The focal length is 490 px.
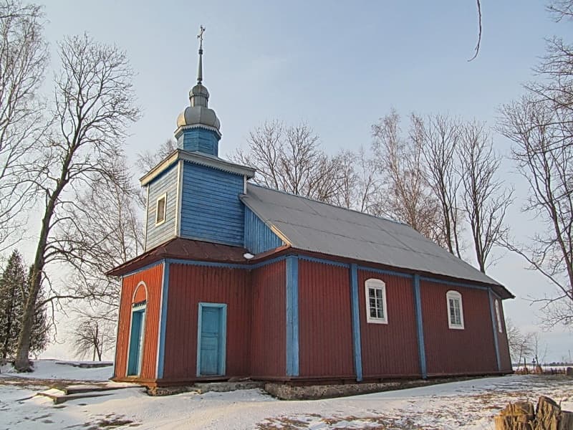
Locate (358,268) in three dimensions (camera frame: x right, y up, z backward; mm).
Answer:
(2069, -1534, -13953)

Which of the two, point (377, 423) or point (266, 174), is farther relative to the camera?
point (266, 174)

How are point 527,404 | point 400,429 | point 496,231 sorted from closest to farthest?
point 527,404, point 400,429, point 496,231

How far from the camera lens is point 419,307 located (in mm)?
15234

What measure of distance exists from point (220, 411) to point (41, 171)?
14.8 meters

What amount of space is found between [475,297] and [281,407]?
11152mm

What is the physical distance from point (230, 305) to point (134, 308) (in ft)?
9.60

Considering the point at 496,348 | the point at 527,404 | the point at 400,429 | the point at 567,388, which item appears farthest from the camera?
the point at 496,348

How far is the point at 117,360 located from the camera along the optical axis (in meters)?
14.4

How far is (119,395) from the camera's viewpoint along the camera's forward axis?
421 inches

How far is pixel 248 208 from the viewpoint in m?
14.6

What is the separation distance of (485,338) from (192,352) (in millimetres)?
11203

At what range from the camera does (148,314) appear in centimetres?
1256

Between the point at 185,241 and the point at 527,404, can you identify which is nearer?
the point at 527,404

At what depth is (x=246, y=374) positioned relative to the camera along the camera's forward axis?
12.8 m

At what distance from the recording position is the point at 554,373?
1917 cm

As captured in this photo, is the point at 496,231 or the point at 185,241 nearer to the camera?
the point at 185,241

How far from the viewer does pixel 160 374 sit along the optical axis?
11.4 meters

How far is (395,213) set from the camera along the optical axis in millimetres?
27938

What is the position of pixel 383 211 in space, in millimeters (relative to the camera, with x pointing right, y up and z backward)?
(5735, 233, -28688)

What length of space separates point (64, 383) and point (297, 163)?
18.1 m

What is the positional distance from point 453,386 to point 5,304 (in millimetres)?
24017

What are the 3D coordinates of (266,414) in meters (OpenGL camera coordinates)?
(-0.36, -3.67, -8.92)
